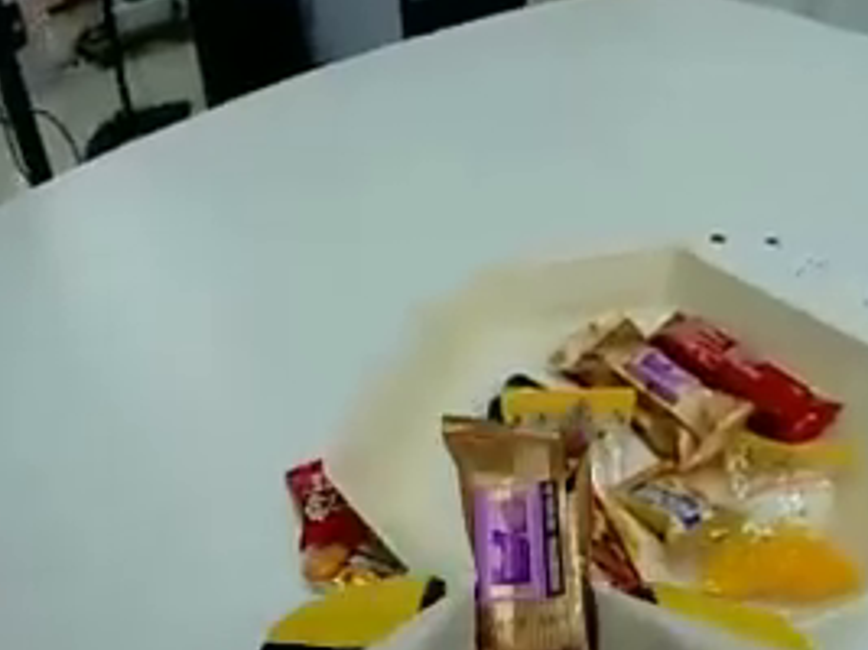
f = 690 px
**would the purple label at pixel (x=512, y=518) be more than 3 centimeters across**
No

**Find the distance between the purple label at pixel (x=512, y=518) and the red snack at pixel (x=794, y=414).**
16.4 centimeters

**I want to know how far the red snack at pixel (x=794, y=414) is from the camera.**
26.0 centimeters

